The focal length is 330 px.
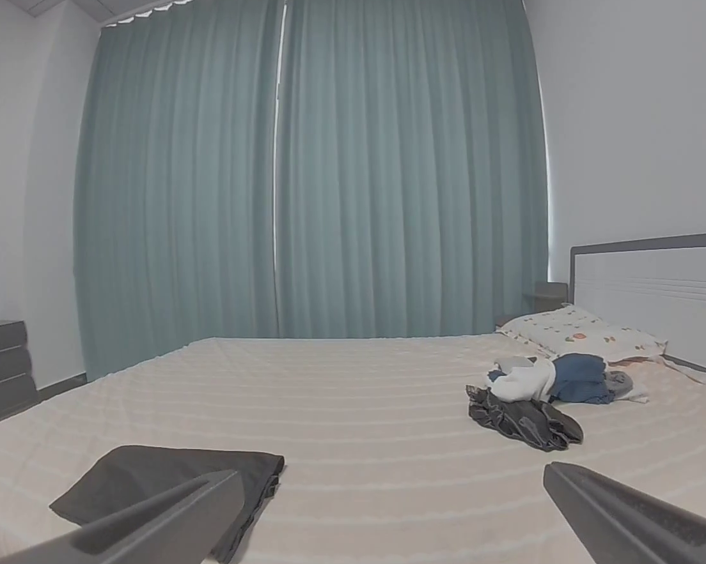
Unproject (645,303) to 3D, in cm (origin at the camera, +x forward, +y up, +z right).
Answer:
(98.5, -6.1, 111.5)

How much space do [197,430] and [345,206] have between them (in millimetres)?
1543

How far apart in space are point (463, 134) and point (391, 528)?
6.733 feet

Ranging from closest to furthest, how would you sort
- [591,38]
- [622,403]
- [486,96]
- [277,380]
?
[622,403], [277,380], [591,38], [486,96]

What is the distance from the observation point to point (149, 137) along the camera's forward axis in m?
2.045

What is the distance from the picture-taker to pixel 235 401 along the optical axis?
2.723 feet

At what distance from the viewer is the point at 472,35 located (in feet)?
6.067

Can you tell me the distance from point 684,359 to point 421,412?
935 mm

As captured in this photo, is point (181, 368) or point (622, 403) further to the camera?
point (181, 368)

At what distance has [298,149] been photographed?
196.5cm

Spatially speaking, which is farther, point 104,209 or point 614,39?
point 104,209

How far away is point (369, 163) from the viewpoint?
6.358 feet

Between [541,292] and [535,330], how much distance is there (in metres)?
0.698

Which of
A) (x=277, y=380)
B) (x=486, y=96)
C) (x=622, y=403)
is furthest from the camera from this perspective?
(x=486, y=96)

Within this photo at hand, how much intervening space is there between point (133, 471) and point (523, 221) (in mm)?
2136

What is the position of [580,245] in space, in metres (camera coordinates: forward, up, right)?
(1.513, 0.211, 1.191)

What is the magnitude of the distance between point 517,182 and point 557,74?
721mm

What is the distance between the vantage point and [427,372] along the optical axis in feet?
3.412

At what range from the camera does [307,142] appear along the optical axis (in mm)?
1959

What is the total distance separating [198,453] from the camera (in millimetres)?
531

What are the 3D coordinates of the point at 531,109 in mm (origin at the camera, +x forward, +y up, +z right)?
(1835, 1137, 1123)

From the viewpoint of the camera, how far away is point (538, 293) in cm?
184.3

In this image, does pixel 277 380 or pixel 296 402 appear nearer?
pixel 296 402
